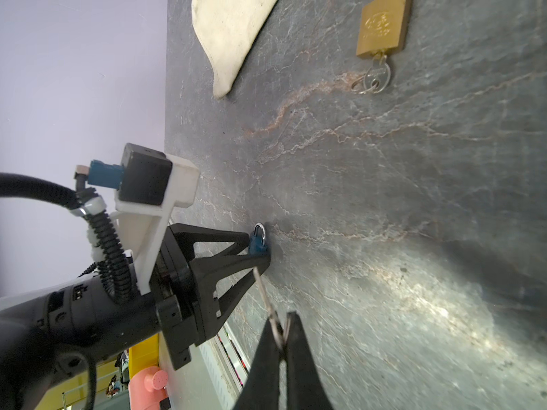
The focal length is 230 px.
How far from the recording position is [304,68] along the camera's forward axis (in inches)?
7.01

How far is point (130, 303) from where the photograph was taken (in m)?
0.172

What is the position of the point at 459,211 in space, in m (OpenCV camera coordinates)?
(0.086, 0.003, 0.103)

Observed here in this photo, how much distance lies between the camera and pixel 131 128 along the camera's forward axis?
60.4cm

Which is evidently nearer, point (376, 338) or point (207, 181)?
point (376, 338)

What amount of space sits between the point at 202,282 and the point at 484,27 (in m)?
0.206

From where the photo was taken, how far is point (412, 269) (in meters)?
0.122

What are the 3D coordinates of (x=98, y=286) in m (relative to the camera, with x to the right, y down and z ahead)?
(-0.128, 0.056, 0.176)

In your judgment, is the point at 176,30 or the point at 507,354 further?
the point at 176,30

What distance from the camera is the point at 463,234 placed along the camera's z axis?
4.04 inches

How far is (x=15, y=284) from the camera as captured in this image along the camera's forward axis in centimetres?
58.9

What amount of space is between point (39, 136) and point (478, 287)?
764mm

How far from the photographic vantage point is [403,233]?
12.5cm

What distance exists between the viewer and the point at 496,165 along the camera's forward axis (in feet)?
0.301

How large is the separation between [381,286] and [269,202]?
4.89 inches

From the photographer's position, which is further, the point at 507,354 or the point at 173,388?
the point at 173,388

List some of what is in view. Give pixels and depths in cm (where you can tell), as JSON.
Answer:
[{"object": "pale glove", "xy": [230, 35], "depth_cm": 26.4}, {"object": "key", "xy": [266, 298]}]

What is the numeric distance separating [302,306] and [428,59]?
181 millimetres
